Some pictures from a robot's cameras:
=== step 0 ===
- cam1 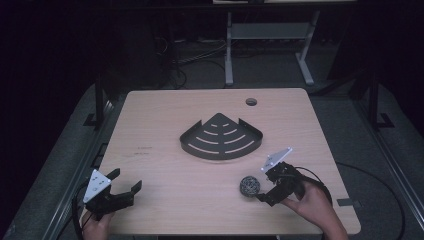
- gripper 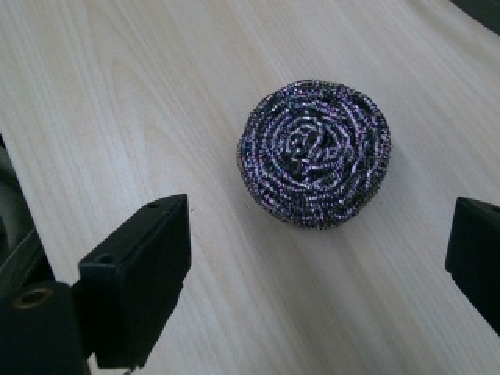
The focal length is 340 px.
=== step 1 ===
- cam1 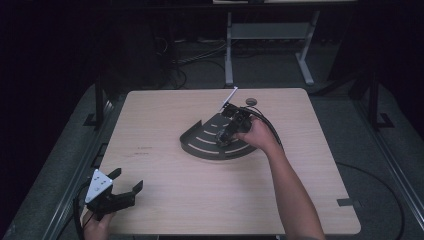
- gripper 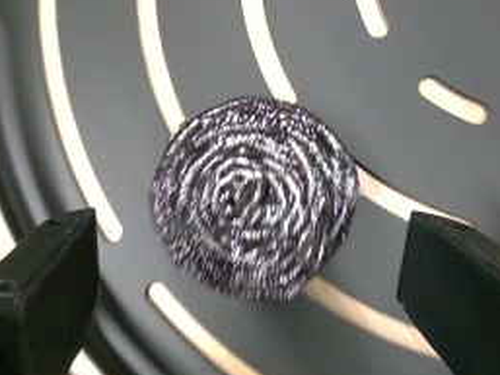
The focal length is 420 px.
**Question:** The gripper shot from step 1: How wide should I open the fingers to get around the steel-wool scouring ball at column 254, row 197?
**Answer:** 5.9 cm

